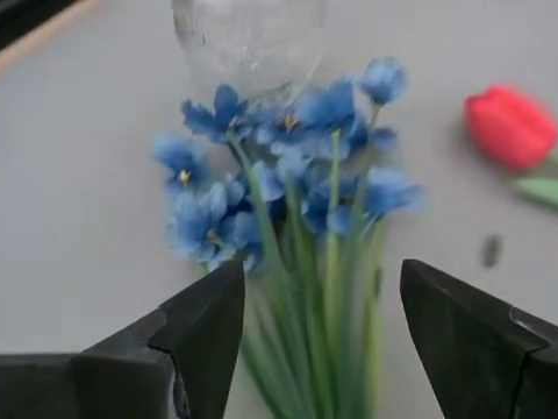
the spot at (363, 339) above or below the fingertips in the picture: Below
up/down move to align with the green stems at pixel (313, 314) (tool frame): Down 4.2 centimeters
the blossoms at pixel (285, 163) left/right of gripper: Left
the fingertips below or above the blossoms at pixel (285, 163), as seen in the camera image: Below
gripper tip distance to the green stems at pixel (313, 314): 6.0 centimeters
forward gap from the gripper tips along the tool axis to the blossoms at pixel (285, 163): 7.4 centimeters
